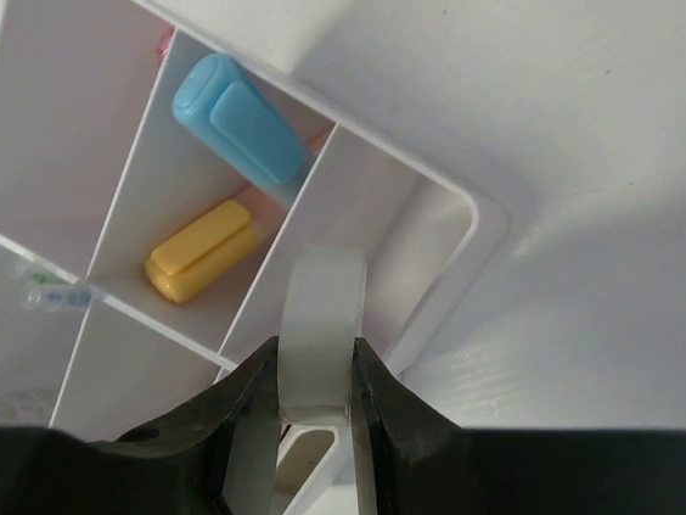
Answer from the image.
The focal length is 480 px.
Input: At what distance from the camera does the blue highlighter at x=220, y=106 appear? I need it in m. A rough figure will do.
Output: Approx. 0.14 m.
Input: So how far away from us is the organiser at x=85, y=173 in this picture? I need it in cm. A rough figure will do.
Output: Approx. 19 cm.
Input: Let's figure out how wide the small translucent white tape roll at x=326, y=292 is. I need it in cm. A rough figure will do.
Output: Approx. 2 cm.
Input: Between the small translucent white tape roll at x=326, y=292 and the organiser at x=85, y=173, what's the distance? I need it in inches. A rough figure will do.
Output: Approx. 5 in.
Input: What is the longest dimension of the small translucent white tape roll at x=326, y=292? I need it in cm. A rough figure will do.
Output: Approx. 5 cm.
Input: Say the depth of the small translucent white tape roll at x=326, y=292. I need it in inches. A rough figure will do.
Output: Approx. 5 in.
